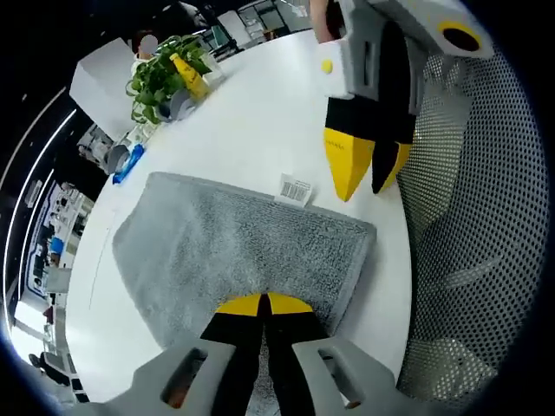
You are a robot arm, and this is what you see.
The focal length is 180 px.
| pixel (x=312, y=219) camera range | 136 millimetres |
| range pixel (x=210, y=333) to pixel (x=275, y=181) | 145 millimetres |
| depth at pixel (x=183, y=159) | 303 millimetres |
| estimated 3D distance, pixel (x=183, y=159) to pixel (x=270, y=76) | 303 millimetres |
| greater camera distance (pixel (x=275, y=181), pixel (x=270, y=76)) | pixel (x=270, y=76) |
